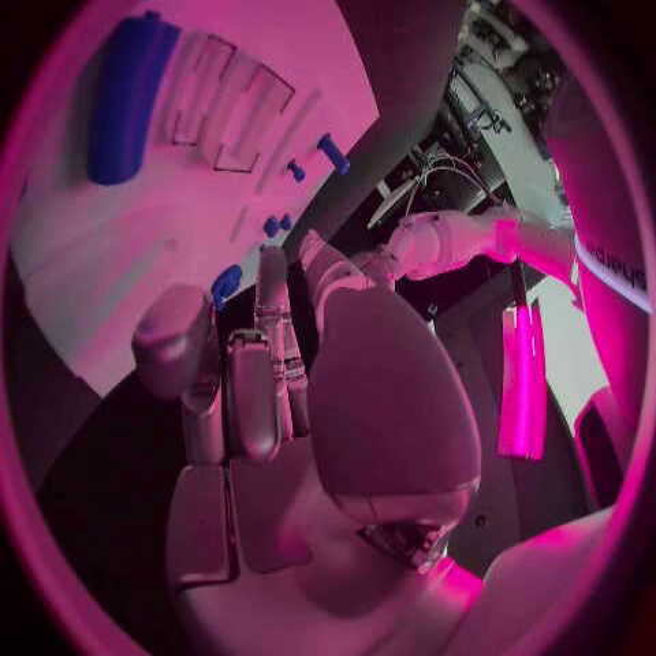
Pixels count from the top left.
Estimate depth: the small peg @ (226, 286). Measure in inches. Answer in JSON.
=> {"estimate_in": 10.8}
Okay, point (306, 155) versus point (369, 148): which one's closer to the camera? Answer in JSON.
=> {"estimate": "point (306, 155)"}
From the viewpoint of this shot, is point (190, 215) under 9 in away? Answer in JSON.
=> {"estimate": true}
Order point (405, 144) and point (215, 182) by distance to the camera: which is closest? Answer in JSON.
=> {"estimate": "point (215, 182)"}
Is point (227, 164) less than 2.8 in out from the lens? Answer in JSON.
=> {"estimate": false}
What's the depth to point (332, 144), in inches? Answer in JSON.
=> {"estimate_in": 7.0}
